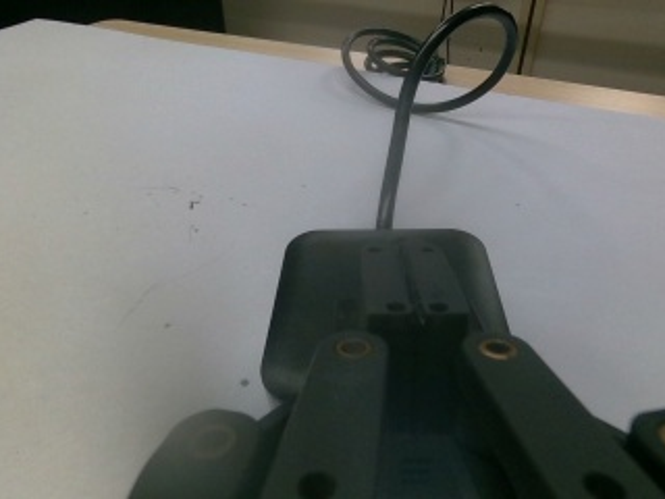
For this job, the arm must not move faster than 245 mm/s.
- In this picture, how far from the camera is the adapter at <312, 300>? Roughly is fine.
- roughly 105mm
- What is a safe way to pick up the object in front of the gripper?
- Hold its body, don't tug the cord.
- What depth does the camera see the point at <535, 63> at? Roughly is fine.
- roughly 1286mm
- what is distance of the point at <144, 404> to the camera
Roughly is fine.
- roughly 164mm
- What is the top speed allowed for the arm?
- 245 mm/s
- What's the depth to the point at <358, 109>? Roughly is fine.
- roughly 338mm
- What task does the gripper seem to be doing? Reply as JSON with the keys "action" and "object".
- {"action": "reaching for or gripping", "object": "black rounded block with a cable"}
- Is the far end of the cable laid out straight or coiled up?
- The far end of the cable is coiled up.
